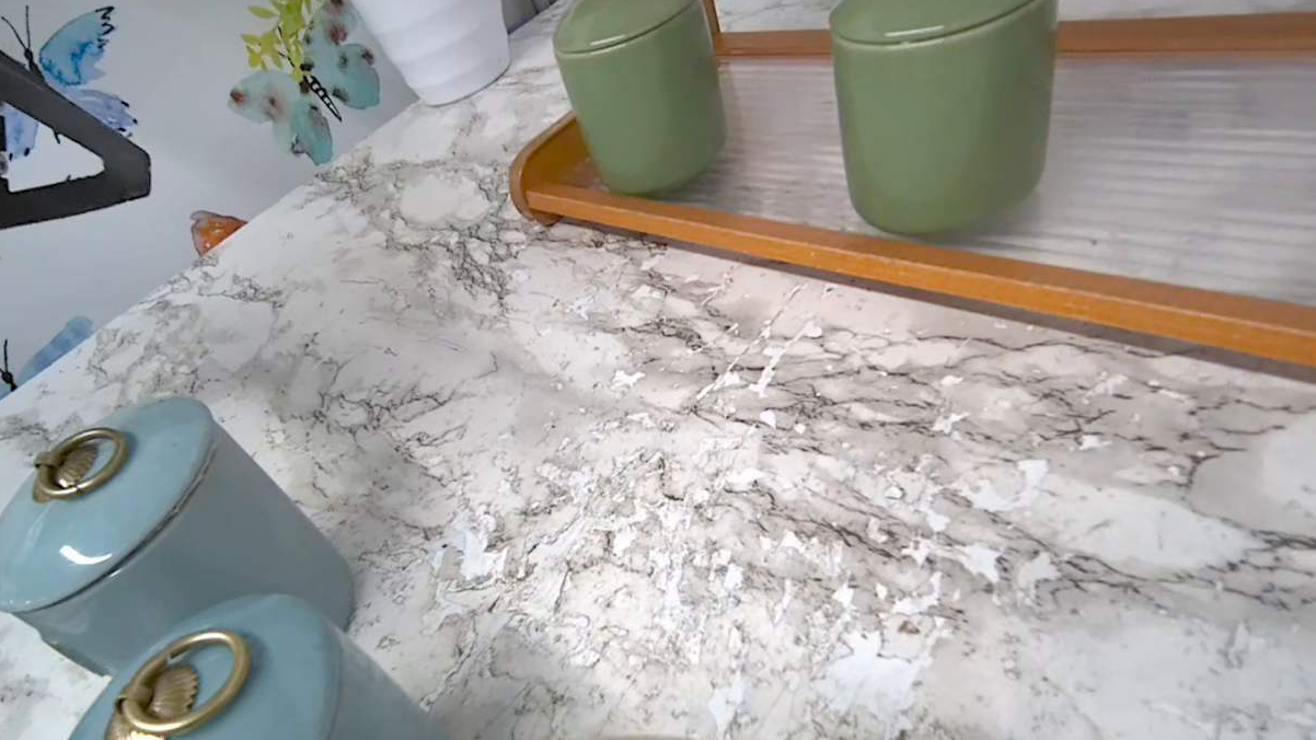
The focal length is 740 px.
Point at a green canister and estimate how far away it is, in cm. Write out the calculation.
Position in the image: (946, 23)
Edges: (834, 74), (1052, 74)
Apparent size = 1052 − 834 = 218 px
True size ≈ 7.2 cm
Distance = focal length × true size ÷ apparent size = 740 × 7.2 ÷ 218 = 24.4 cm
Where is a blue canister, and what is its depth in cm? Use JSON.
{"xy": [150, 525], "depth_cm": 21.3}
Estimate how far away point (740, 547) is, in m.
0.243
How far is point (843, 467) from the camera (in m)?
0.251
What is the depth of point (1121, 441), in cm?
22.3
